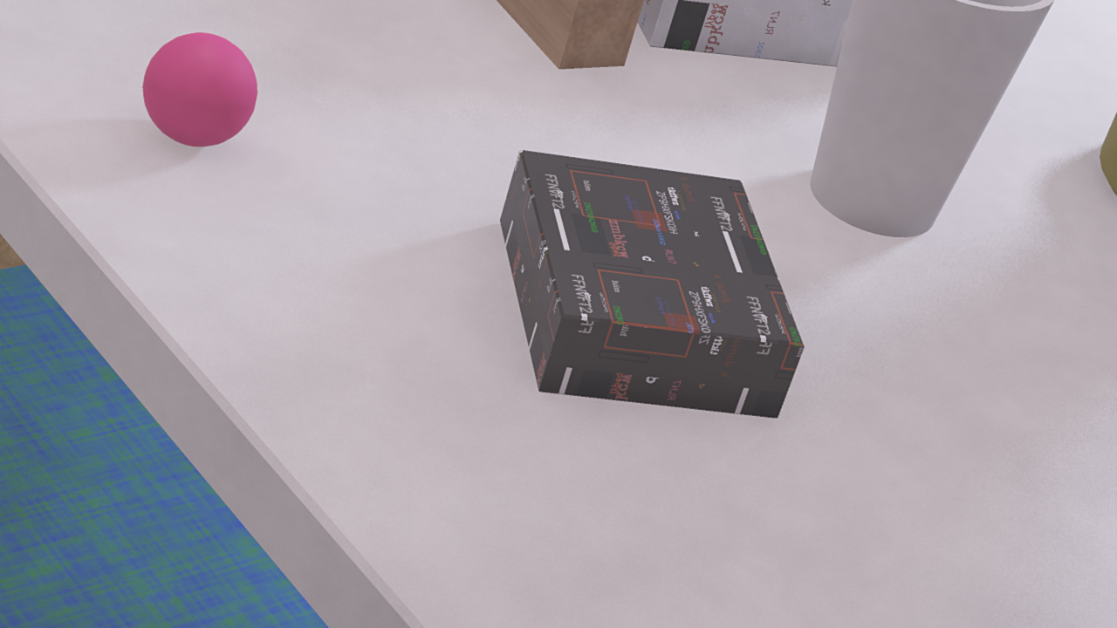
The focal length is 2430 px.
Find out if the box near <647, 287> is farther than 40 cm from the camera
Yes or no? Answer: yes
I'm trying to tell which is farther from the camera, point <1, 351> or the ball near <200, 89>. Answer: point <1, 351>
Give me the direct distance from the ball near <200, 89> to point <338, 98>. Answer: 8.1 cm
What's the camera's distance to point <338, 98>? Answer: 83.2 cm
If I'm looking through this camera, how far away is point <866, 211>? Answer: 84.4 cm
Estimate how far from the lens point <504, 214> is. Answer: 78.6 cm
